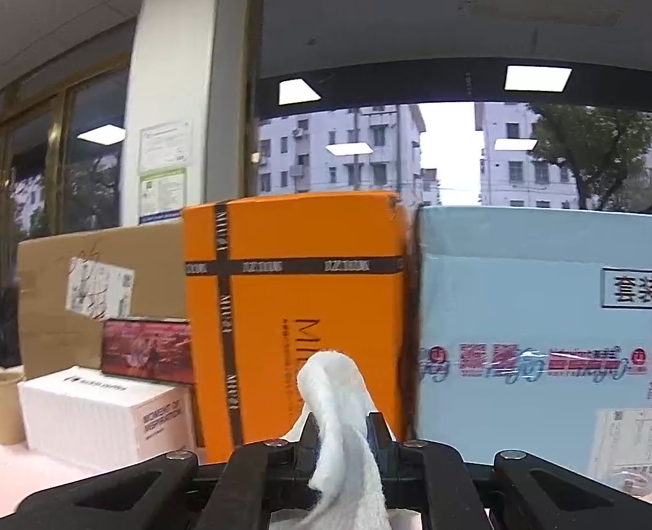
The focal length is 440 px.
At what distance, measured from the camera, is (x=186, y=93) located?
1927mm

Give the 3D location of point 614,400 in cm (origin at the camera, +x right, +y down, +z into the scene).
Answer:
(27.2, 12.1, 34.2)

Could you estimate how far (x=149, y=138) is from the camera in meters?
1.982

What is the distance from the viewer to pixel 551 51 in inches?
119.06

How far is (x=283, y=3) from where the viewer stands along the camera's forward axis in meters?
2.607

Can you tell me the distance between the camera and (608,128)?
3.125m

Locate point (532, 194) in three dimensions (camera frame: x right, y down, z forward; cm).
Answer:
(169.7, -62.2, 340.8)

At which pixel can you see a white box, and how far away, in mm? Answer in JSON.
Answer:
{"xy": [105, 420], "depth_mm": 416}

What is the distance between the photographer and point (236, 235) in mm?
405

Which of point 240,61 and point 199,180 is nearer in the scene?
point 199,180

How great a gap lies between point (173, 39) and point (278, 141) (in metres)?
1.931

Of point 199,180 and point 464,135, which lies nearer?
point 199,180

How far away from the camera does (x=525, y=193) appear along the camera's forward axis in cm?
342.4

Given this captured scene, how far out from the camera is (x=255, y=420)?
41.5 centimetres

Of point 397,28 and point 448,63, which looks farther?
point 448,63

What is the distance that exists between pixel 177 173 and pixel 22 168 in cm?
231.8

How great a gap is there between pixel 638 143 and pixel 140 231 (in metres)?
3.886

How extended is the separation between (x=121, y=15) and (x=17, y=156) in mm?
1661
